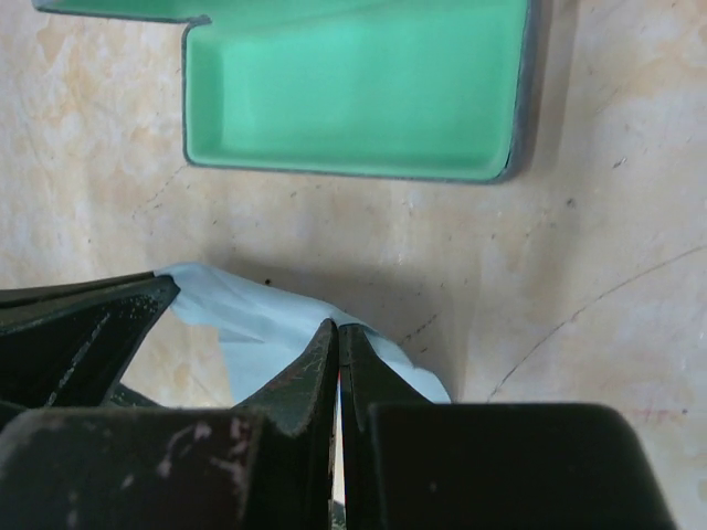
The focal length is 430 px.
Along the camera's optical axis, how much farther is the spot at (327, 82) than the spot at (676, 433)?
Around 4.9 cm
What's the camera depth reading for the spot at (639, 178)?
Around 12.9 cm
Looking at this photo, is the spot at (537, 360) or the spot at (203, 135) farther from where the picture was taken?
The spot at (203, 135)
